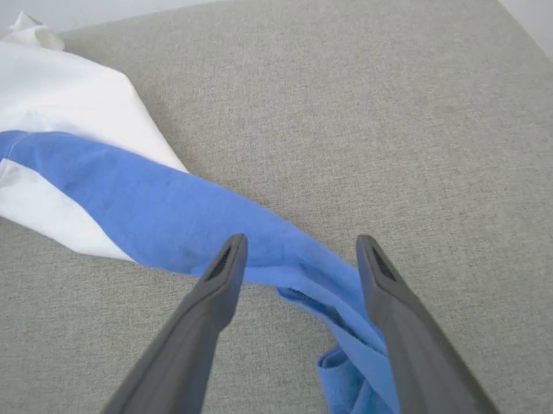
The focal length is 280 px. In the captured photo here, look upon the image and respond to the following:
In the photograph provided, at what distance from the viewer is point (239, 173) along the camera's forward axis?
0.207 meters

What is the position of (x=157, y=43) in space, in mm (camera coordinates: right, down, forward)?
(-122, -168, 298)

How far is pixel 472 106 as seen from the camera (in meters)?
0.215

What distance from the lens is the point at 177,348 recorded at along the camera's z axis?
0.219 ft

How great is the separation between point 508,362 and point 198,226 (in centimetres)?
19.1

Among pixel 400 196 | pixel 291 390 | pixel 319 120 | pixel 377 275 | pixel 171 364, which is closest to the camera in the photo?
pixel 171 364

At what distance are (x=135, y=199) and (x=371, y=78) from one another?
0.206 metres

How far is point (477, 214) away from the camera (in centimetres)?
17.6

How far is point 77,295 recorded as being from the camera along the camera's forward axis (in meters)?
0.188

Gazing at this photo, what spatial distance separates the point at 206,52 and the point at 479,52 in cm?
26.1

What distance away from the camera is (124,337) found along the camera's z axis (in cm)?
17.6

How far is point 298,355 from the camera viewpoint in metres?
0.160

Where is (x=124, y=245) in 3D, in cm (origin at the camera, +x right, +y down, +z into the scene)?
(-8.9, 2.3, 17.4)

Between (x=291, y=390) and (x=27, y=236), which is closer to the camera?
(x=291, y=390)

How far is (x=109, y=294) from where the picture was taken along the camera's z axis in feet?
0.609

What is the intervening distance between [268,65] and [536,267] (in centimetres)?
25.5

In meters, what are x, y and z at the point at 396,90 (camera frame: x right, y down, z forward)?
(0.100, -0.098, 0.228)

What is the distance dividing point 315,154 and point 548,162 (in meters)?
0.174

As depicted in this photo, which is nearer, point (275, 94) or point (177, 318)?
point (177, 318)

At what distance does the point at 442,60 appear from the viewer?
0.796 ft

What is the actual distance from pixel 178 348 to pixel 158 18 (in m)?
0.380

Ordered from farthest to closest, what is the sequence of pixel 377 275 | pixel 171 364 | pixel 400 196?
pixel 400 196 > pixel 377 275 > pixel 171 364
